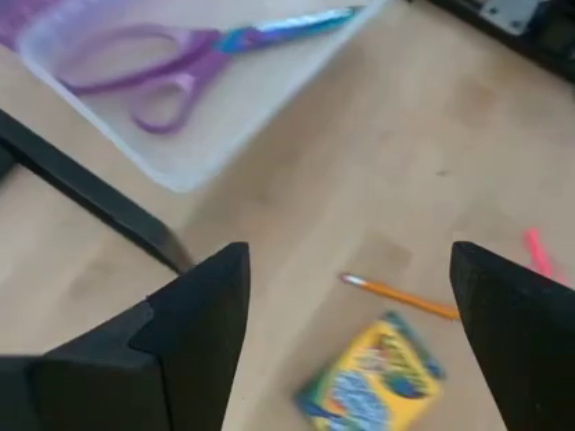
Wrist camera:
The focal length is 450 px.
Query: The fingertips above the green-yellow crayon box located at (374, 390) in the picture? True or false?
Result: true
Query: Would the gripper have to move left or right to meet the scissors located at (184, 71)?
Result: left
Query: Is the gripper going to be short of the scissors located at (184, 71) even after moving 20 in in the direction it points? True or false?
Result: false
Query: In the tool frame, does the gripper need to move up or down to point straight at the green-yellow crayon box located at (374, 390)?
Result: down
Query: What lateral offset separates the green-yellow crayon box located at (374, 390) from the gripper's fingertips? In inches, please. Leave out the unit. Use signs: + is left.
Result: -1.5
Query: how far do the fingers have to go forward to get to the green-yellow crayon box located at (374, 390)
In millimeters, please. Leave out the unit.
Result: 181
